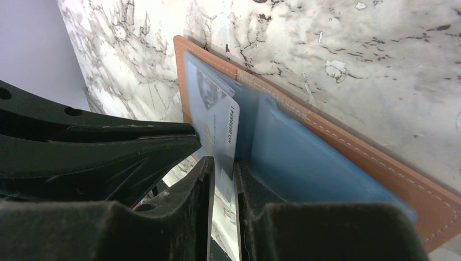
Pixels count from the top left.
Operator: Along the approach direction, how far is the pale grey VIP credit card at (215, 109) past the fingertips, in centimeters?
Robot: Roughly 1.9cm.
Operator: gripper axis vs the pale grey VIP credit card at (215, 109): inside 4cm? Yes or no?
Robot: yes
